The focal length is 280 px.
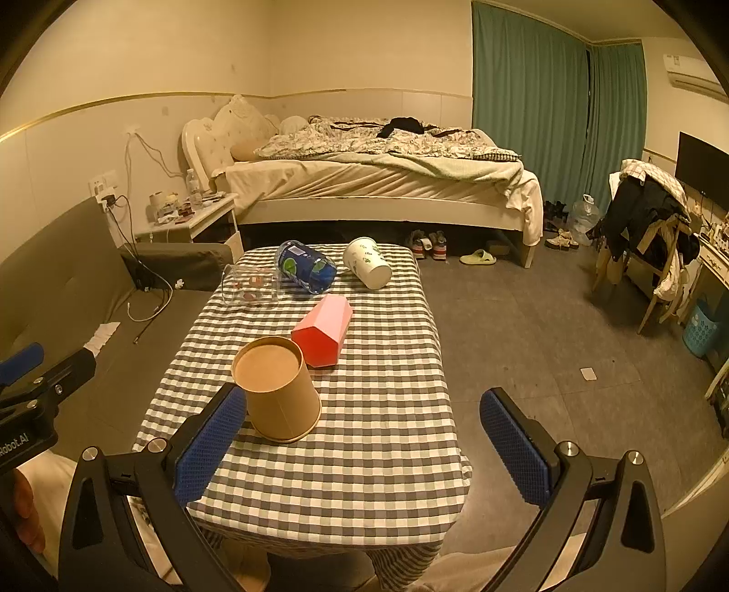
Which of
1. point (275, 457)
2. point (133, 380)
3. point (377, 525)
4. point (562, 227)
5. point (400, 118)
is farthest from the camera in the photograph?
point (562, 227)

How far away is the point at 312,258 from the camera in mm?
464

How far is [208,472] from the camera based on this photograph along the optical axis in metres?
0.069

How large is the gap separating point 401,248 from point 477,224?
1.059 meters

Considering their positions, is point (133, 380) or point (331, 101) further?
point (331, 101)

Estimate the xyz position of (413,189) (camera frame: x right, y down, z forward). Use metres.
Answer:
(0.261, -0.623, 1.396)

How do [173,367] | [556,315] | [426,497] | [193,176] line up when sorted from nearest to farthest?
[426,497] → [173,367] → [193,176] → [556,315]

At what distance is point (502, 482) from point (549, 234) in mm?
2229

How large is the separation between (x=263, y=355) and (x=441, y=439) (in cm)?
20.9

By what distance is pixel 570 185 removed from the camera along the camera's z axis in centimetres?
251.3

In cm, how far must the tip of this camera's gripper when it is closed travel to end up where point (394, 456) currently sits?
17.9

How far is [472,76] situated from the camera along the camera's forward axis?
1992 mm

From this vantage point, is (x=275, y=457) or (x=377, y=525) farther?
(x=275, y=457)

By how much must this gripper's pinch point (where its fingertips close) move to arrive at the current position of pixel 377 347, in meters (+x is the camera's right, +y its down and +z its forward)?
(0.017, 0.021, 0.258)

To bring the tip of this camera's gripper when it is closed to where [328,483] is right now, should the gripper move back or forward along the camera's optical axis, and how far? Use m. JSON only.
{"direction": "forward", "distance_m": 0.106}

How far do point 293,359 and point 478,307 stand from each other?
120.1 cm

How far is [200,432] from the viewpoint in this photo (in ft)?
0.232

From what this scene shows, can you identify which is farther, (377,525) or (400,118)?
(400,118)

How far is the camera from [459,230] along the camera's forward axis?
1789 millimetres

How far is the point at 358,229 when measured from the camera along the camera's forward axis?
182.8cm

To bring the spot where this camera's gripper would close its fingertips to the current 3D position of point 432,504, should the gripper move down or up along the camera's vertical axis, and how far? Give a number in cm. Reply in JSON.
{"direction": "down", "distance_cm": 15.3}

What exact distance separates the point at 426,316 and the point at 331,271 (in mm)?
183

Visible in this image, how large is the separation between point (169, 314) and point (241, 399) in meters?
0.889

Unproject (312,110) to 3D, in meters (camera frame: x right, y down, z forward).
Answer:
(-0.535, -2.003, 2.337)

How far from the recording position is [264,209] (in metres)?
1.480

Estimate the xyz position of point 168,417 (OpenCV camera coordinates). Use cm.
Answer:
(-25.3, 14.4, 27.7)

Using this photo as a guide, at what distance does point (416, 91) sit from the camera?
7.126 feet
